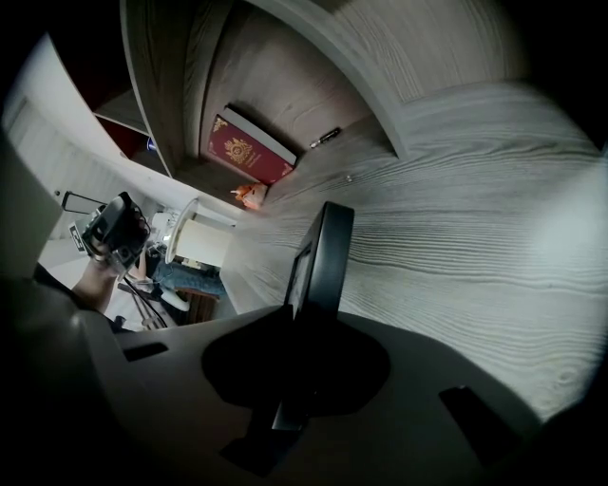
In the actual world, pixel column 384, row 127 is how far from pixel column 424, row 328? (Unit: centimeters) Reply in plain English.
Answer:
Between pixel column 384, row 127 and pixel column 424, row 328, the distance is 17.9 cm.
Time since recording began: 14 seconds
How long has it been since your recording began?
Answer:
14 seconds.
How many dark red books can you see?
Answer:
There is one dark red book.
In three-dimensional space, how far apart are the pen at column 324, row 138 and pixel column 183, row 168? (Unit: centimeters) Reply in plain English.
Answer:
Measured in 3D, the distance from the pen at column 324, row 138 to pixel column 183, row 168 is 55.5 cm.
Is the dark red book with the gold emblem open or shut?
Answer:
It is shut.
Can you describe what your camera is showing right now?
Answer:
The view is a dark-edged, fisheye image of a pale wood-grain surface with curved wooden shelving, where a dark red item with a gold emblem, a pen and a small orange-and-white object sit. A black piece of the gripper rises in the lower middle. On the left, a hand holds a dark device in a brighter part of the room.
